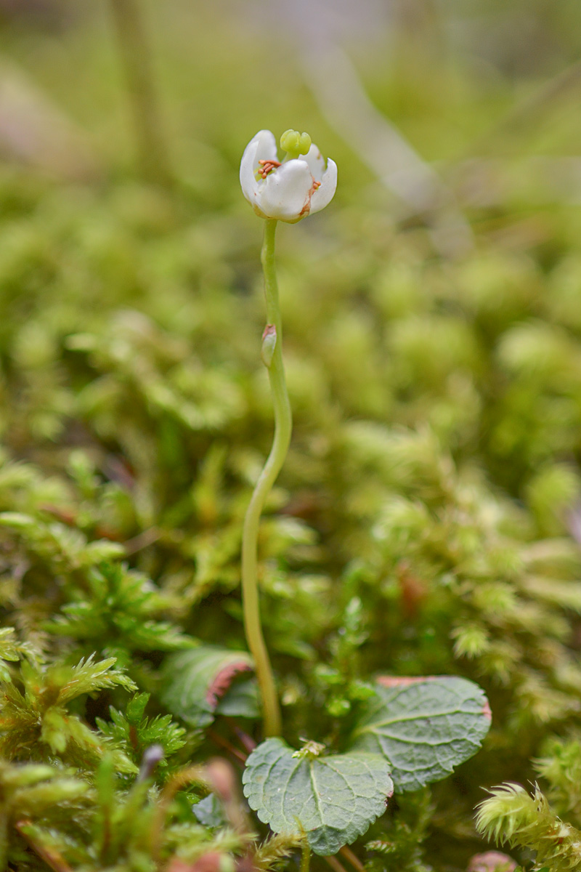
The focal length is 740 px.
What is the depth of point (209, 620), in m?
0.121
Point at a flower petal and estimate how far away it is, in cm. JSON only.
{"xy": [252, 160], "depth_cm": 9.2}
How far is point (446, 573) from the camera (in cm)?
12.2
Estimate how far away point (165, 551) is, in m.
0.129
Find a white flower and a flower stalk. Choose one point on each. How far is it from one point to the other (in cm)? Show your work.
White flower: at (286, 179), depth ≈ 8.7 cm
Flower stalk: at (266, 487), depth ≈ 9.8 cm
Gap in the image plane ≈ 3.7 cm
Depth gap = 9.8 − 8.7 = 1.1 cm
Straight-line distance = √(gap in the image plane² + depth gap²) = √(3.7² + 1.1²) = 3.9 cm
